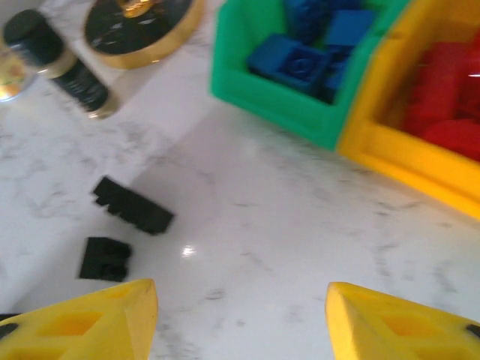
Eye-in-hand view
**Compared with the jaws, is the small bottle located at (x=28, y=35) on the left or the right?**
left

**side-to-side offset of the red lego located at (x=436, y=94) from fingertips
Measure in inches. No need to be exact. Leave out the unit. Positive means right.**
+5

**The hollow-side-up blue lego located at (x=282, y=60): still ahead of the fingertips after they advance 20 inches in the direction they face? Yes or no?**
No

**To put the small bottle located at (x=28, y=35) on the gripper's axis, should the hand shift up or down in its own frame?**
up

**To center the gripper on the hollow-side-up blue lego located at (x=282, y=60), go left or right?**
right

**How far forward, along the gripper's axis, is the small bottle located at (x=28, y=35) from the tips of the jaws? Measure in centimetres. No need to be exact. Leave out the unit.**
18

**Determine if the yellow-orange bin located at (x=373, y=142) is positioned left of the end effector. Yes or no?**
No

